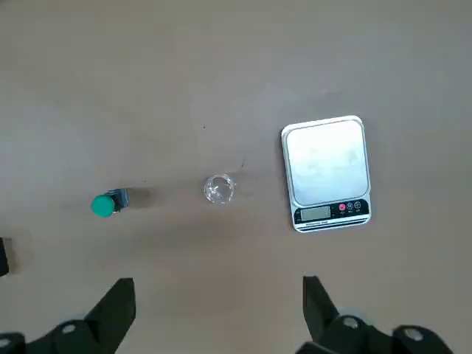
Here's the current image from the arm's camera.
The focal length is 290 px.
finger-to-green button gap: 40 centimetres
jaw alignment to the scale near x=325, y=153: 16 centimetres right; 6 centimetres up
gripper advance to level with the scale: 36 centimetres
